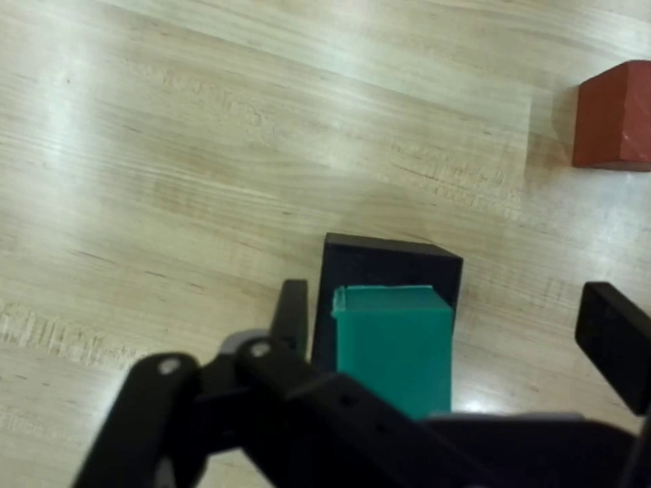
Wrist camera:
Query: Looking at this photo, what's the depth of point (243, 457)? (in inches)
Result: 12.7 inches
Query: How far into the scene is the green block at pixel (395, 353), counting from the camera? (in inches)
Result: 7.4 inches
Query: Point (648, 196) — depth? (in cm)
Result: 29.0 centimeters
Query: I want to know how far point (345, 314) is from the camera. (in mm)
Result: 189 millimeters
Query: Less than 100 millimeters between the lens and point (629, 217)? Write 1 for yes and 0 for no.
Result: 0
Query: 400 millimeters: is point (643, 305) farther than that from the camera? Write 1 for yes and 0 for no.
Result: 0
